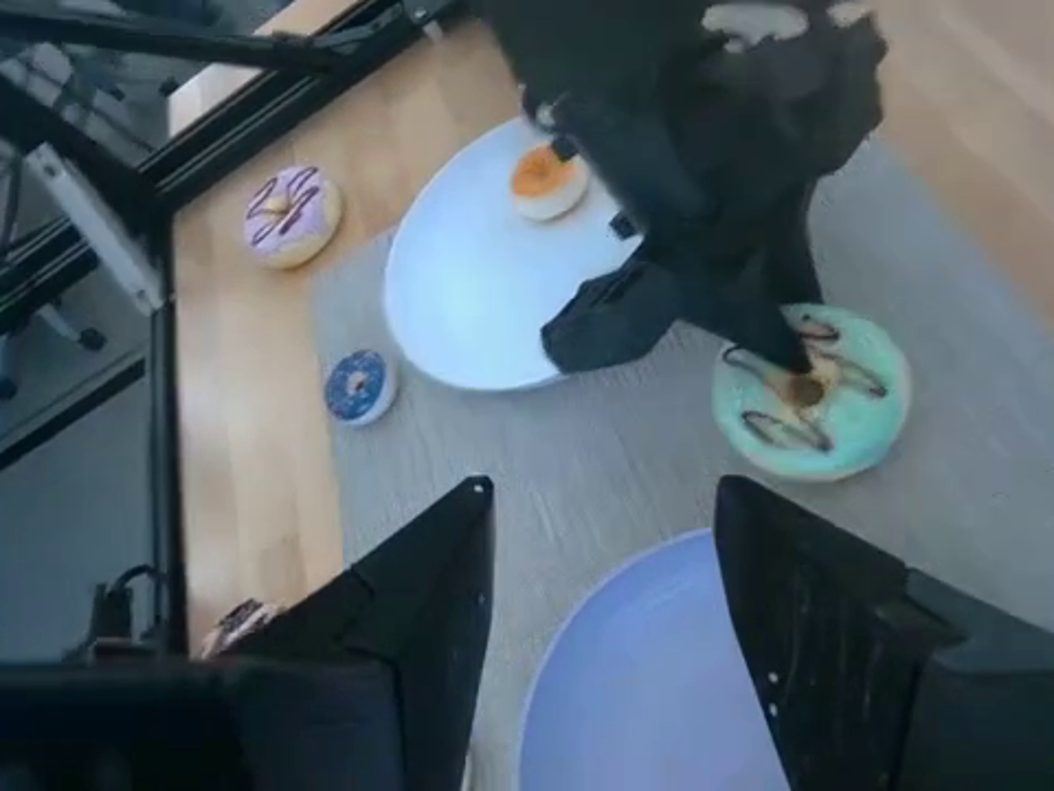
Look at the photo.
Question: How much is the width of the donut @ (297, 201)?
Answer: About 7.6 centimetres.

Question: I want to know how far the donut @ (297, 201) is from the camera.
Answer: It's roughly 52.8 centimetres from the lens.

